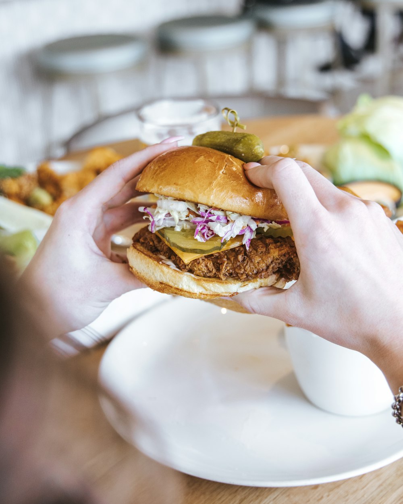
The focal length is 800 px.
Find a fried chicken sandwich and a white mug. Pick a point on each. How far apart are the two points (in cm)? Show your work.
Fried chicken sandwich: pixel (210, 228), depth ~ 54.5 cm
White mug: pixel (336, 375), depth ~ 52.3 cm
Gap in the image plane ~ 12.8 cm
Depth gap = 54.5 - 52.3 = 2.2 cm
Straight-line distance = sqrt(gap in the image plane**2 + depth gap**2) = sqrt(12.8**2 + 2.2**2) = 13.0 cm
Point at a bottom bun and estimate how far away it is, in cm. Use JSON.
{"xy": [187, 281], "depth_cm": 53.6}
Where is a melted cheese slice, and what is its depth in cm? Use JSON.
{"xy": [195, 256], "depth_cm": 53.8}
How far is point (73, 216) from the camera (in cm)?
55.4
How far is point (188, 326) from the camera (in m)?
0.636
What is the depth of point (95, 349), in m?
0.603
